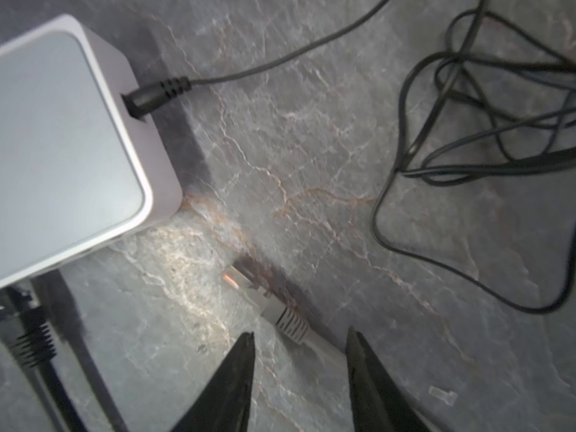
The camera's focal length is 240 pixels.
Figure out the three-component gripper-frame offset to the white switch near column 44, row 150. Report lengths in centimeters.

9 cm left, 7 cm up and 2 cm forward

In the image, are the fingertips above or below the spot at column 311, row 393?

above

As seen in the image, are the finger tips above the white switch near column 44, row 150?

no

